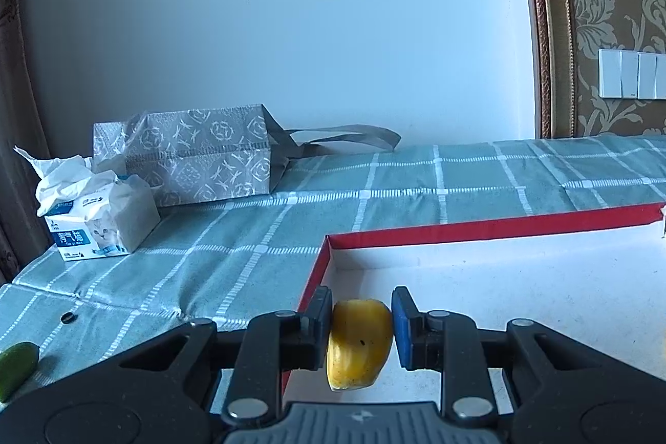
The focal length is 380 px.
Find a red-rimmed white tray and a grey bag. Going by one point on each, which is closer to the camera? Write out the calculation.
Red-rimmed white tray: at (605, 277), depth ≈ 25.1 cm
Grey bag: at (205, 155), depth ≈ 48.3 cm
Compare the depths: 25.1 < 48.3
Answer: red-rimmed white tray
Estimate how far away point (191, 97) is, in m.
0.755
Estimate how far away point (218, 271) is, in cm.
34.7
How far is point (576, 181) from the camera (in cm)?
41.1
